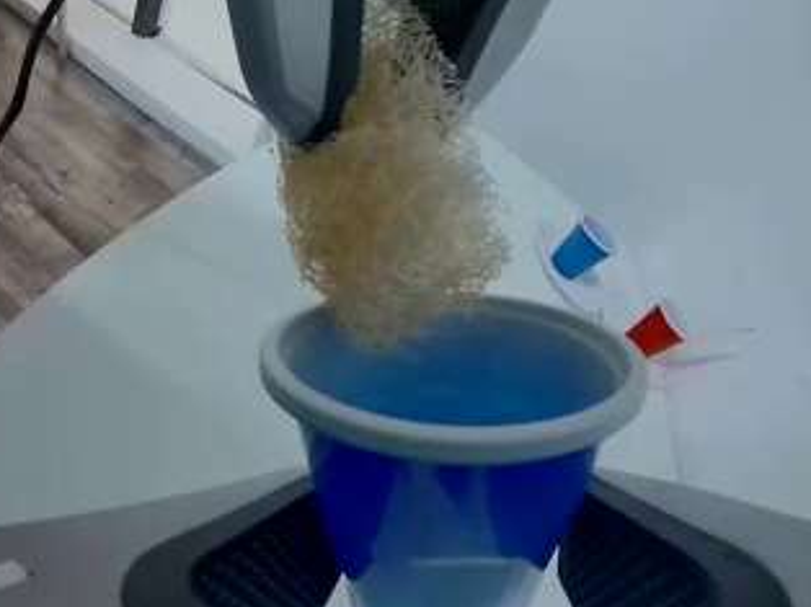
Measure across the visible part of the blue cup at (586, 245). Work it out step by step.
Real size ≈ 9.0 cm
Edge pixels: (559, 273), (605, 227)
Size in pixels = √((605 - 559)² + (273 - 227)²) = 65 px
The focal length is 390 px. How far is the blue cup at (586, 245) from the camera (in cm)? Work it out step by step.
Depth = focal length × real size / size in pixels = 390 × 9.0 / 65 = 54.0 cm
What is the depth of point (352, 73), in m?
0.075
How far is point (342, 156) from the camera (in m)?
0.076
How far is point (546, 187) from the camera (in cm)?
73.6
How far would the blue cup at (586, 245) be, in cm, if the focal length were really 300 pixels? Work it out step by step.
Depth = focal length × real size / size in pixels = 300 × 9.0 / 65 = 41.5 cm
